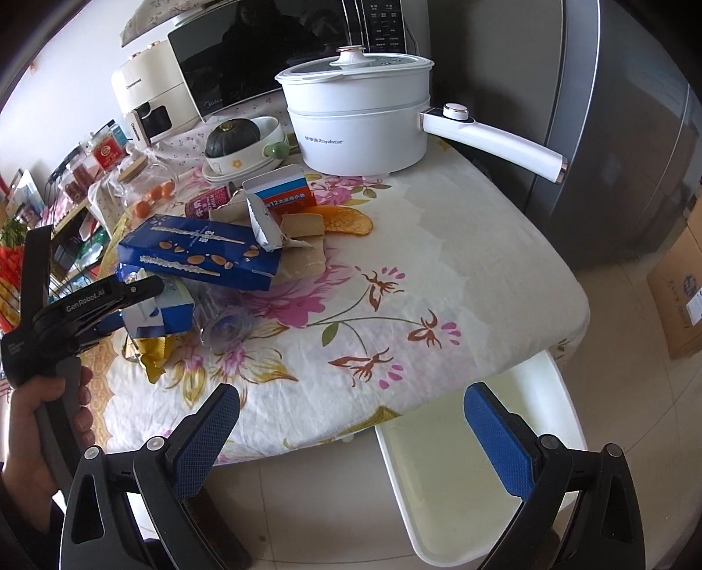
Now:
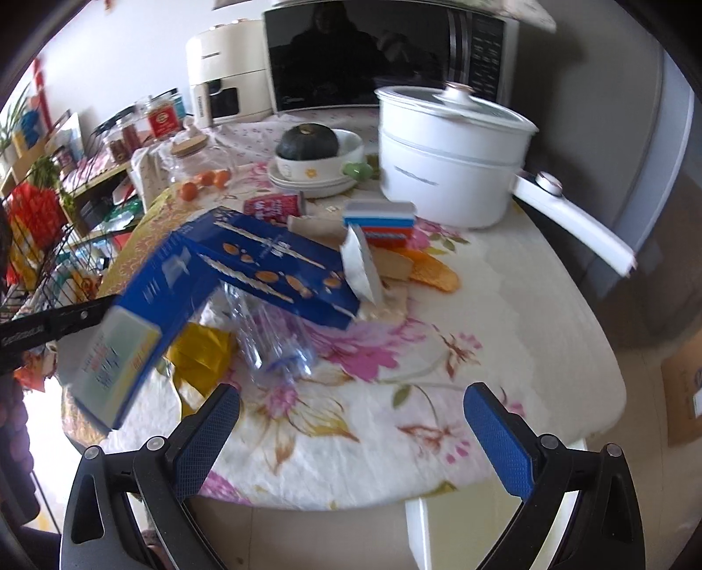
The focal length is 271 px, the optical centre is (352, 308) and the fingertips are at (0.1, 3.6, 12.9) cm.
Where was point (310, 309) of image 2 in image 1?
[235, 278]
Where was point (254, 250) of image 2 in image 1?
[185, 242]
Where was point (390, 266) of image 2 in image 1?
[302, 226]
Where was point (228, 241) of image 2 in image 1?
[163, 240]
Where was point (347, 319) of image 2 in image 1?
[268, 279]
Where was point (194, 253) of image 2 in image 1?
[137, 256]
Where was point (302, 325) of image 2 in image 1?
[238, 294]
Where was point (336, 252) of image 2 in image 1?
[250, 228]
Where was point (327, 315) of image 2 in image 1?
[249, 277]
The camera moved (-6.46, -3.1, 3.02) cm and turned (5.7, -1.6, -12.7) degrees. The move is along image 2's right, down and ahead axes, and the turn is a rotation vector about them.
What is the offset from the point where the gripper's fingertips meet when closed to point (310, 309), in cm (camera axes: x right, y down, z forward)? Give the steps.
In image 1: (235, 278)
Lens distortion: too large to triangulate
Estimated depth: about 21.4 cm
Right of the camera = (x - centre x) * depth / focal length = (310 - 352) * 21.4 / 271 = -3.3 cm
Down from the camera = (y - centre y) * depth / focal length = (309 - 308) * 21.4 / 271 = 0.1 cm
From the fingertips = (right, down, depth) - fingertips = (-3.3, 0.1, 21.4) - (0.1, 3.6, 12.9) = (-3.4, -3.5, 8.5) cm
Between the fingers? no
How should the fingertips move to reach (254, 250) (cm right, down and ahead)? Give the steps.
In image 1: (185, 242)
Lens distortion: too large to triangulate
Estimated depth: about 21.8 cm
Right of the camera: about -8.4 cm
Down from the camera: about -5.0 cm
From the fingertips = (right, down, depth) - fingertips = (-8.4, -5.0, 21.8) - (0.1, 3.6, 12.9) = (-8.5, -8.6, 8.9) cm
Between the fingers? no
